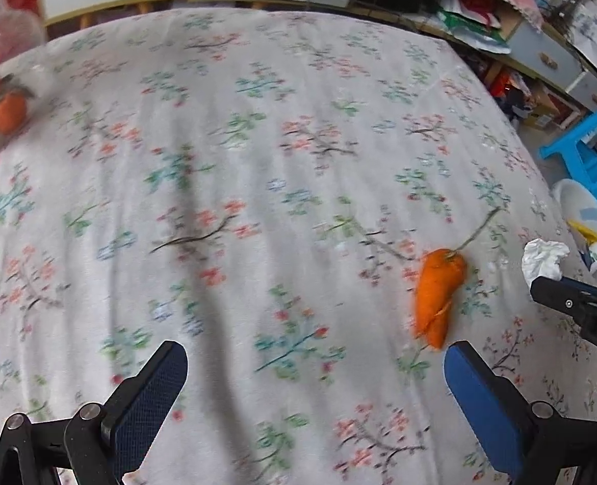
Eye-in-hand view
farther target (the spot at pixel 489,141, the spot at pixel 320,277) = The spot at pixel 489,141
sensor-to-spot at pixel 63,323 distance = 12.5 centimeters
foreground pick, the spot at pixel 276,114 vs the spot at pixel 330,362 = The spot at pixel 330,362
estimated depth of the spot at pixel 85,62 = 20.4 centimeters
